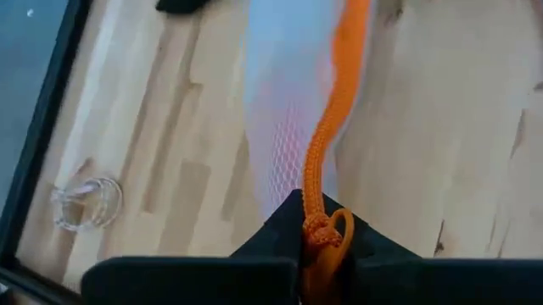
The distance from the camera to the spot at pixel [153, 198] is 14.4 inches.
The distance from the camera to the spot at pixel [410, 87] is 11.9 inches.
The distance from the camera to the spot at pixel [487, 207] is 10.7 inches.
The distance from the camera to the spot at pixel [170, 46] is 15.1 inches.
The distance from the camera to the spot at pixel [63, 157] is 16.1 inches.
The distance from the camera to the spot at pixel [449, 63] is 11.6 inches.
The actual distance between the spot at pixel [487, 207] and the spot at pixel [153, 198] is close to 15.2 inches.
